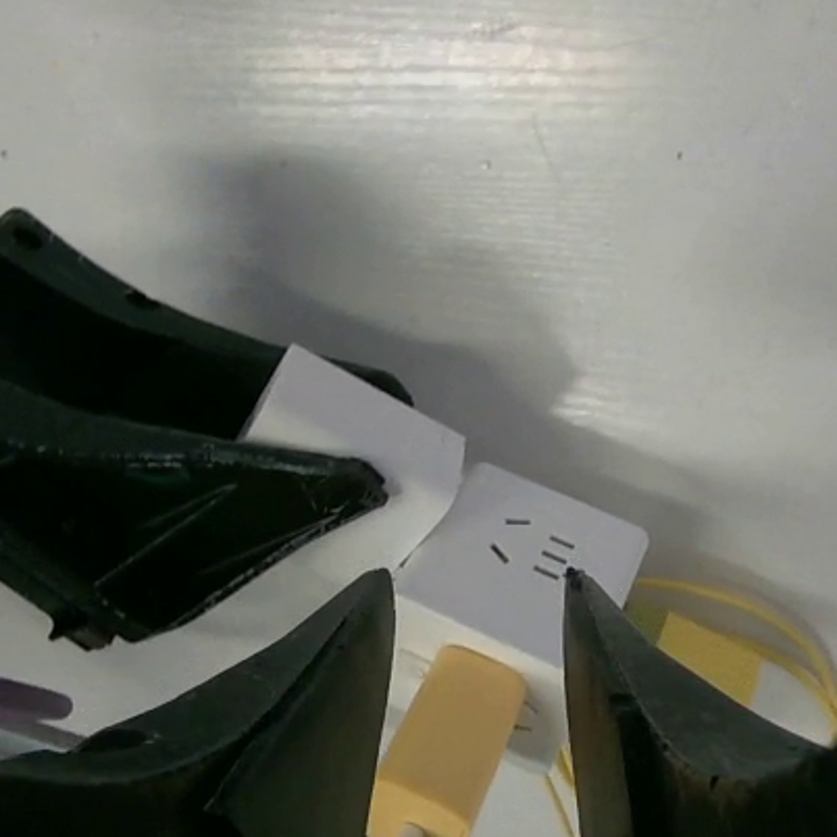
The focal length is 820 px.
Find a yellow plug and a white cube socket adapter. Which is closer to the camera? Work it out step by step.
Yellow plug: pixel (448, 748), depth ≈ 19.4 cm
White cube socket adapter: pixel (479, 588), depth ≈ 21.6 cm
Depths: 19.4 < 21.6
Closer to the camera: yellow plug
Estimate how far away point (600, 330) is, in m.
0.260
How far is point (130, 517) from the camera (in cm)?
20.8
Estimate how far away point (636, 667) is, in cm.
9.8
